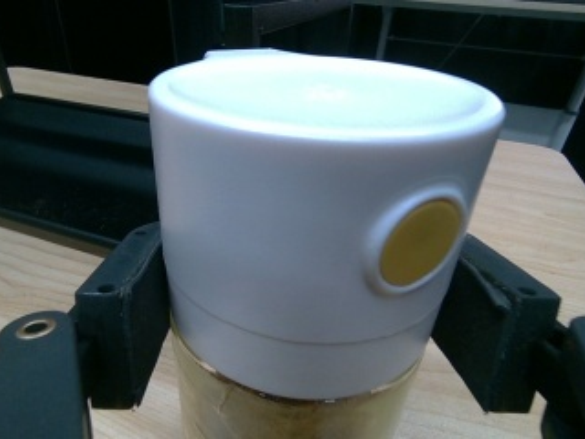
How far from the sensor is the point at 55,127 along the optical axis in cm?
34.0

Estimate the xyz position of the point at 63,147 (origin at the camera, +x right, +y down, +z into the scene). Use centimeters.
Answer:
(-18.5, -5.8, 30.6)

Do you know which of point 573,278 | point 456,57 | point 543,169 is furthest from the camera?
point 456,57

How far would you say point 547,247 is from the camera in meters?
0.259

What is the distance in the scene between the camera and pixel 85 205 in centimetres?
23.8

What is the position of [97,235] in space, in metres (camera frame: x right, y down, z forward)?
(-0.109, 0.009, 0.215)

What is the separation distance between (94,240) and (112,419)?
0.112 m

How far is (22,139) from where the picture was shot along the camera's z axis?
1.021ft

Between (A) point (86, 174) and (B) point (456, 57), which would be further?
(B) point (456, 57)

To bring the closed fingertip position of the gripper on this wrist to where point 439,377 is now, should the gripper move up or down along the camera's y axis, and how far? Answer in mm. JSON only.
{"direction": "down", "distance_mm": 59}

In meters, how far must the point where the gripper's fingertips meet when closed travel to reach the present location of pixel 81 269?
0.146

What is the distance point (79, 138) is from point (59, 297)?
188 millimetres

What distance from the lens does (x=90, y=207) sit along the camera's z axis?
23.7 centimetres

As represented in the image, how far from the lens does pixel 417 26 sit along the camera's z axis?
4.570ft

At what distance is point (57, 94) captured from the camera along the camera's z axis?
0.424 meters

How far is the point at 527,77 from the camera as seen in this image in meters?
1.356

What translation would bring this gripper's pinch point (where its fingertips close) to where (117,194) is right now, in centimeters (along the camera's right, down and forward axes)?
(-11.4, -2.3, 13.9)

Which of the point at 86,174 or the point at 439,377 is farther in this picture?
the point at 86,174

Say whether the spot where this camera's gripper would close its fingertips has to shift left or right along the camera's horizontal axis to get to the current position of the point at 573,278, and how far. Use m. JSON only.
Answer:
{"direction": "right", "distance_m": 0.156}

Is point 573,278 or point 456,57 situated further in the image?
point 456,57

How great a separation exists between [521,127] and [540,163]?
1208 millimetres

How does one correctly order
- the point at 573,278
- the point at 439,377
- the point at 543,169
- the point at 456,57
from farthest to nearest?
the point at 456,57 > the point at 543,169 > the point at 573,278 > the point at 439,377

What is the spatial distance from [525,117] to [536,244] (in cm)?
134.7

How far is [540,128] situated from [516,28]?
0.338 metres

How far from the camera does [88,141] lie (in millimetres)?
318

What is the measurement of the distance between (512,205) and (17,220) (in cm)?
33.2

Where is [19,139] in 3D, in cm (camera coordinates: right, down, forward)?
(-22.6, -6.6, 31.1)
